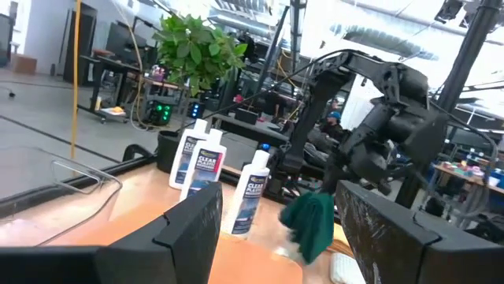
Is the tool tip left of the small white blue-labelled bottle at (239,220)? no
I'm aiming for the workstation at (98,217): left or right from here? Looks like left.
After going 10 cm forward, am I still short of the small white blue-labelled bottle at (239,220)? yes
Depth reading at the workstation at (98,217)? No need to be exact. Approximately 30 cm.
